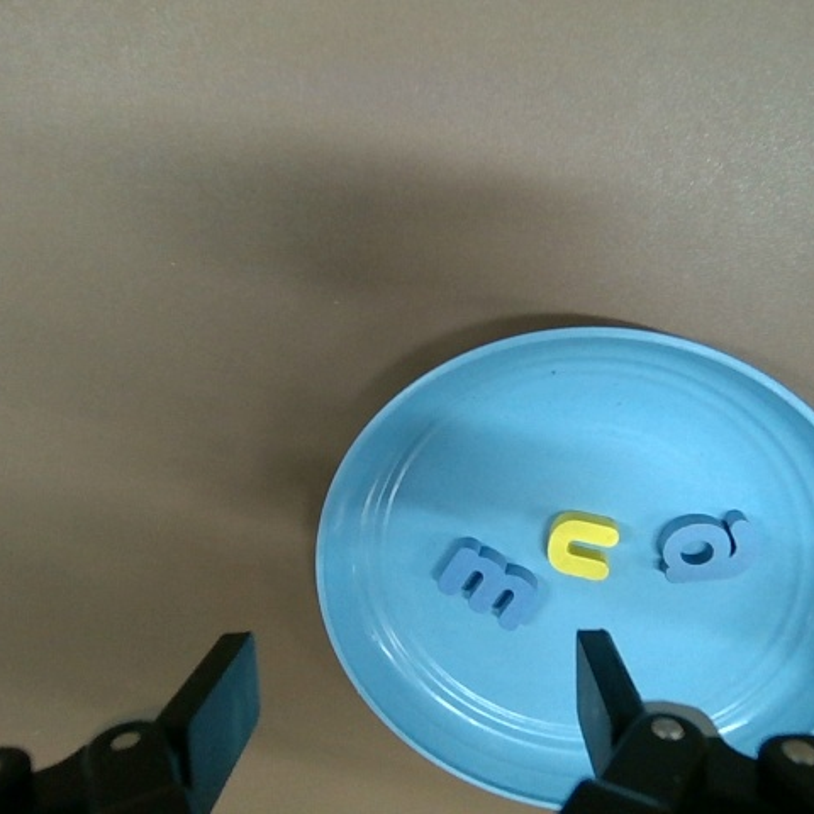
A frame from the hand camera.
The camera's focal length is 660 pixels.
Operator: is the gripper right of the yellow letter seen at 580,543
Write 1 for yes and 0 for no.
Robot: 0
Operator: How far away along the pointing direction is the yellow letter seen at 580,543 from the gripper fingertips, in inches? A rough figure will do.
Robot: 3 inches.
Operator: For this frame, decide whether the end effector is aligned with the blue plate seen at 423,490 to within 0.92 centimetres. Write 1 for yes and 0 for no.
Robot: 0
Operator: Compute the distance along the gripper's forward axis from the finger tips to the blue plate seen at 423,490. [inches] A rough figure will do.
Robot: Roughly 3 inches ahead of the tips.
